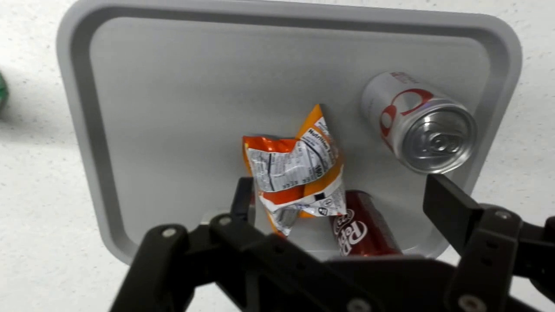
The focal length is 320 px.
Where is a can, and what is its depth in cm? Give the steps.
Pixel: (422, 122)
Edges: (396, 157), (437, 89)
Apparent size = sqrt((437 - 396)^2 + (157 - 89)^2) = 79 px
True size ≈ 5.8 cm
Depth = focal length * true size / apparent size = 320 * 5.8 / 79 = 23.5 cm
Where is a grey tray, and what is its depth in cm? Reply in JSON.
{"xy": [191, 74], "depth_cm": 29.4}
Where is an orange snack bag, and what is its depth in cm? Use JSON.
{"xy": [293, 165], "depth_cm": 27.8}
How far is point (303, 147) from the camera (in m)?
0.282
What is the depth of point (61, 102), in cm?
30.1
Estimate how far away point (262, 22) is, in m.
0.275
